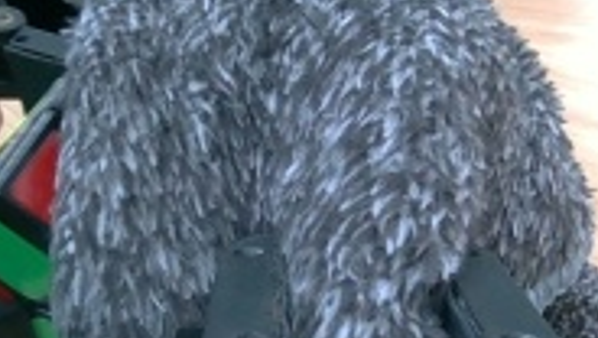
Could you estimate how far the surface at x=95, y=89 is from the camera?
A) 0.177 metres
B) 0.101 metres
B
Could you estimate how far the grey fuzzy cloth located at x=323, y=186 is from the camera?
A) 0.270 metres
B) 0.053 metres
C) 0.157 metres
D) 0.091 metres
D
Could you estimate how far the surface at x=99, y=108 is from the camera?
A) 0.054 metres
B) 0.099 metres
B
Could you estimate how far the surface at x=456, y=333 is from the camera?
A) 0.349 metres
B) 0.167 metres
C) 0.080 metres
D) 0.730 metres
C
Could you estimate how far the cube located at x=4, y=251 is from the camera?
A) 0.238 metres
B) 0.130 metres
B
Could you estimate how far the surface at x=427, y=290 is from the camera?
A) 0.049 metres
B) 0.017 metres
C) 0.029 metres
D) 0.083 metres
D
